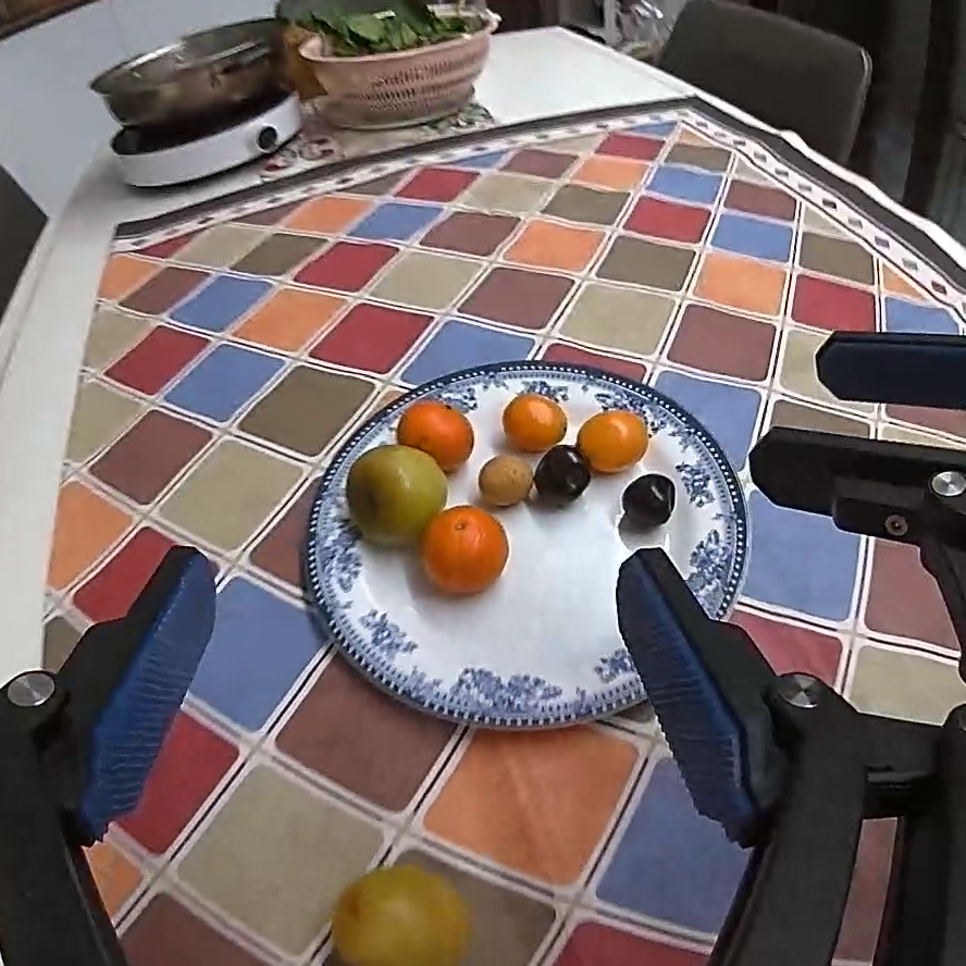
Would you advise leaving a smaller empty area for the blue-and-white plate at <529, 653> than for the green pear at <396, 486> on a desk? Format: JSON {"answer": "no"}
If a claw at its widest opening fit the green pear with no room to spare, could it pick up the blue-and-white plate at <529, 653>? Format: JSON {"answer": "no"}
